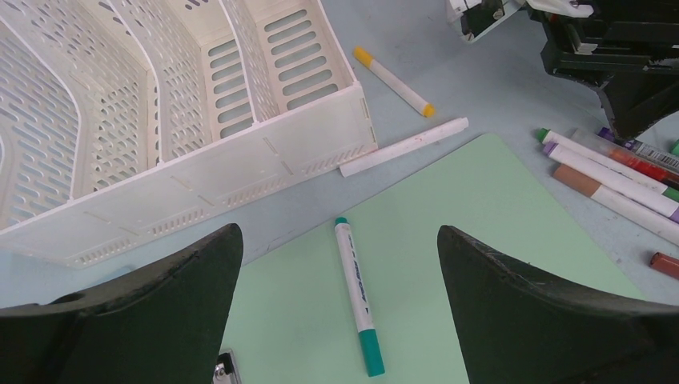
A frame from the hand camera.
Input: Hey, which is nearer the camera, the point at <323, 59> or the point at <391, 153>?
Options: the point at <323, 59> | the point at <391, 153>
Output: the point at <391, 153>
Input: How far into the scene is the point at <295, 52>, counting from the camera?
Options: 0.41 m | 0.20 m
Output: 0.41 m
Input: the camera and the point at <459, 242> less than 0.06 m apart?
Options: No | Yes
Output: No
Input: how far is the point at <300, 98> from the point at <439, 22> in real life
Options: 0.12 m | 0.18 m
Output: 0.18 m
